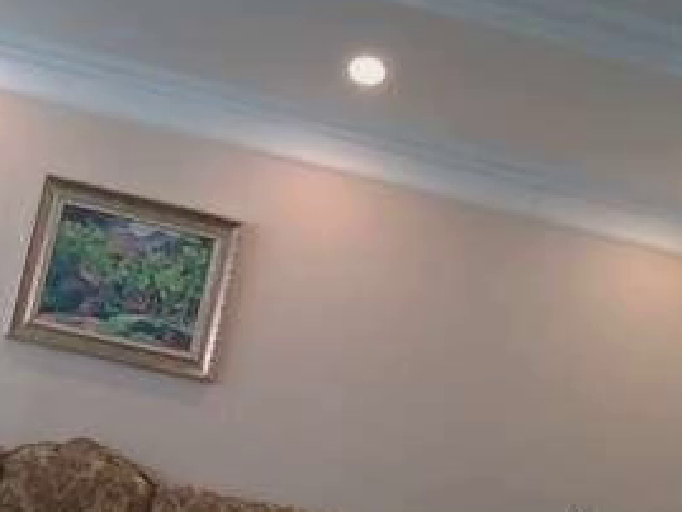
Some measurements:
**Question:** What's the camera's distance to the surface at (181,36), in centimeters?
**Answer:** 344.2 cm

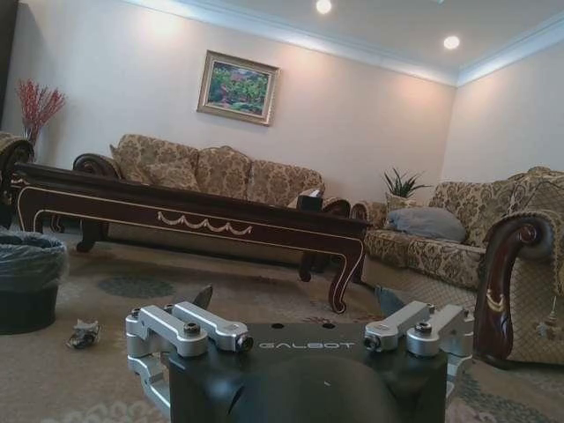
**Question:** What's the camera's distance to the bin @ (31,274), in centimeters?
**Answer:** 97.7 cm

